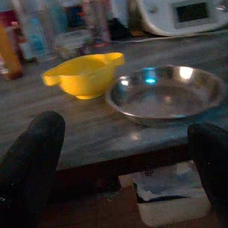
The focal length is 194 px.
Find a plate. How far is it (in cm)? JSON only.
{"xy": [167, 95], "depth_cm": 28.8}
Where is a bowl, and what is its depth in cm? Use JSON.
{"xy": [84, 76], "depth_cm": 28.8}
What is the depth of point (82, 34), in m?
0.534
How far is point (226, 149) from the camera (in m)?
0.070
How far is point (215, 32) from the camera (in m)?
0.514
